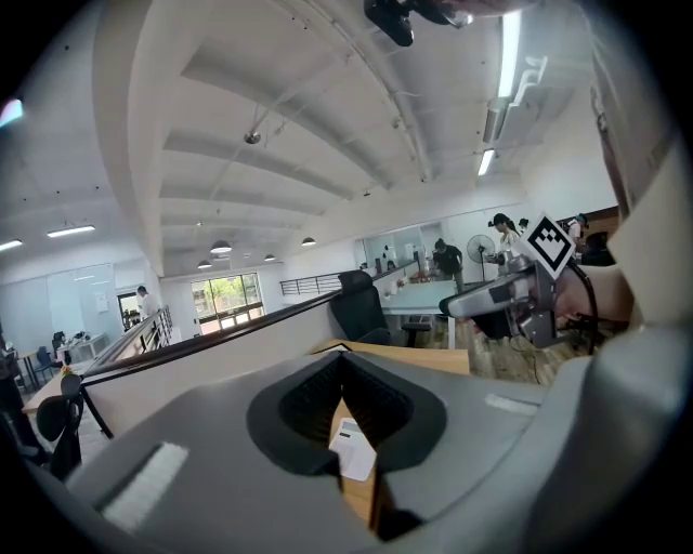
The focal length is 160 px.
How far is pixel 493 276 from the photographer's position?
3754 millimetres

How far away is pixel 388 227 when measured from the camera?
17.605 feet

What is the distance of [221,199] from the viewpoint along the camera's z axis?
3463mm

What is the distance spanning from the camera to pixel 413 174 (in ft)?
14.407

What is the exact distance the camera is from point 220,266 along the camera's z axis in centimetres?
568.0

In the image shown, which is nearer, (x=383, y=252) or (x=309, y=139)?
(x=309, y=139)

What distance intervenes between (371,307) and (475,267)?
4.680 metres

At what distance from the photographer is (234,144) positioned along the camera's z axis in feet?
7.182

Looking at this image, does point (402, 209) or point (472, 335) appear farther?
point (402, 209)

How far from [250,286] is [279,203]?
11.800 feet

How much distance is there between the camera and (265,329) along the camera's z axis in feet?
2.418

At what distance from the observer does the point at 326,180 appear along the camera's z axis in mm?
4440

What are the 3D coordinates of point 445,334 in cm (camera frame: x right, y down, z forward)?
(149.1, 87.6, 209.7)

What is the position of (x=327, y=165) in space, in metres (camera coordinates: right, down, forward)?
(-0.408, -2.794, 3.670)

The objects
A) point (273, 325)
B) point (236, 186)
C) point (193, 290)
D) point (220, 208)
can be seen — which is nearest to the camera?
point (273, 325)

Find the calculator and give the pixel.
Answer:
(352,447)

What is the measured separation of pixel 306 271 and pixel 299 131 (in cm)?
514.8

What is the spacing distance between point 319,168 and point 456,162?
12.303 feet
